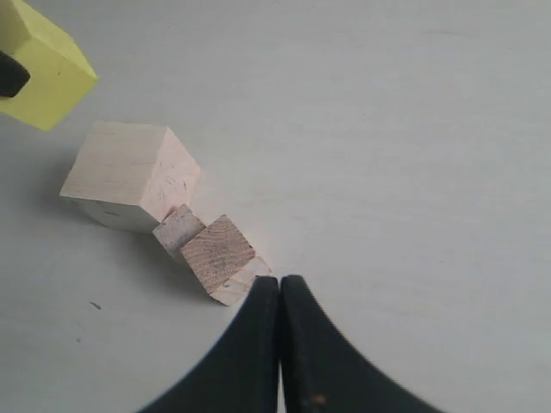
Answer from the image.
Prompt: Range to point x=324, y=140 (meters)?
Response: 0.428m

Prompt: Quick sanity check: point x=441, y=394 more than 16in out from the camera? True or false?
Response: false

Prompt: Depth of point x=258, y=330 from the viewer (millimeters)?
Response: 86mm

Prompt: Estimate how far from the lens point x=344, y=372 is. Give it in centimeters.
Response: 7.2cm

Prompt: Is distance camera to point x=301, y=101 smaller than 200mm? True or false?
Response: false

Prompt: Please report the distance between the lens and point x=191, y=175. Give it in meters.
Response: 0.425m

